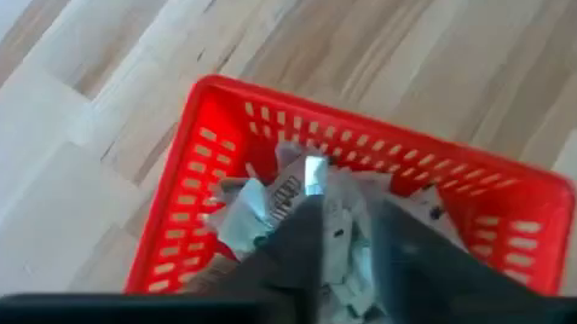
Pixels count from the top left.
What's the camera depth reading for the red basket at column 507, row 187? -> 6.5 in
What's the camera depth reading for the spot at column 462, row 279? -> 2.4 in
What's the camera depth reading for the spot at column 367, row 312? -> 6.7 in
